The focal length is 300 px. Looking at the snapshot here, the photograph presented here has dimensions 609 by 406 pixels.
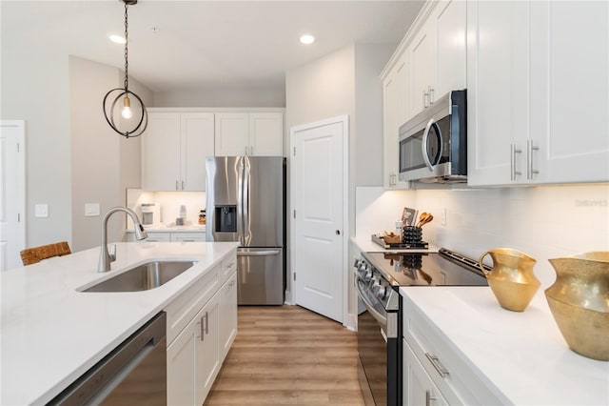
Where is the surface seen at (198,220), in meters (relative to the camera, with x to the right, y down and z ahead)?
(-1.55, 0.26, 4.41)

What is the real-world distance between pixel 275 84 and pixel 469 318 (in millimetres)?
3993

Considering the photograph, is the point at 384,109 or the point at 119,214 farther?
the point at 119,214

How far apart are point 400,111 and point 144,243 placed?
7.84 feet

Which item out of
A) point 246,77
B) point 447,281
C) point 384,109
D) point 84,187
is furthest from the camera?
point 246,77

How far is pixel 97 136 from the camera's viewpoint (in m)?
3.53

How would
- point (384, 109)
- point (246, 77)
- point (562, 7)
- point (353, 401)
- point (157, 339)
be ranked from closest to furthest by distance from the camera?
point (562, 7)
point (157, 339)
point (353, 401)
point (384, 109)
point (246, 77)

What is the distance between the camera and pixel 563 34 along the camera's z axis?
0.85 meters

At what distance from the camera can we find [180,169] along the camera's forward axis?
4.14 metres

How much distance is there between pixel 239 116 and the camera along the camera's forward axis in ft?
13.4

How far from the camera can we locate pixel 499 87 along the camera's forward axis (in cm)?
115

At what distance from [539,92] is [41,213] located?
171 inches

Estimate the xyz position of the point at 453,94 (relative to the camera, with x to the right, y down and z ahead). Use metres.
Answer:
(0.69, -0.50, 1.40)

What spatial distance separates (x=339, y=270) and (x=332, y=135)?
4.62 ft

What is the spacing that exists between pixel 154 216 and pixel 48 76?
6.43 feet

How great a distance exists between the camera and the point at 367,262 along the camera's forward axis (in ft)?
6.59

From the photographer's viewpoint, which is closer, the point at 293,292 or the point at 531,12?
the point at 531,12

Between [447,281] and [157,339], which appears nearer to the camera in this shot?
[157,339]

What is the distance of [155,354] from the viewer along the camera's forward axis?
3.81 feet

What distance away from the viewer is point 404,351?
53.1 inches

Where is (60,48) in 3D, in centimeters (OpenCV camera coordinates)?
(-258, -164, 320)

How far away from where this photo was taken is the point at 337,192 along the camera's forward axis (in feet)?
10.3

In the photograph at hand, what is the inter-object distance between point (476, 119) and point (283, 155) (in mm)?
2944
